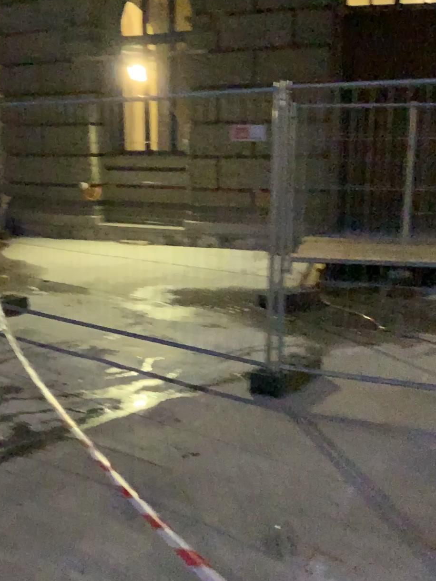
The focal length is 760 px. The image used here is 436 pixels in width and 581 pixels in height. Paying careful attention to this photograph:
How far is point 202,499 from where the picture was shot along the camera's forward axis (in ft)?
11.2

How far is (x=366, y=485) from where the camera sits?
3.59 m

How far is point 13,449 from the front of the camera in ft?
13.0

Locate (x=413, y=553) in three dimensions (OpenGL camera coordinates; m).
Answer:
(0.76, -1.02, -2.97)

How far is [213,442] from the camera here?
4.12 meters

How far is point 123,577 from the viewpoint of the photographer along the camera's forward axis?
2.77 meters

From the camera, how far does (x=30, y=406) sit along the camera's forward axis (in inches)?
182

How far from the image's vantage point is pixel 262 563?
2.87 metres

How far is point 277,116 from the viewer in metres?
4.68

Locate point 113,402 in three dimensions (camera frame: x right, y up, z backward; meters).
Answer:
(-0.66, -0.70, -4.76)

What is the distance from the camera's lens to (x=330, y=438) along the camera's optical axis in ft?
13.7
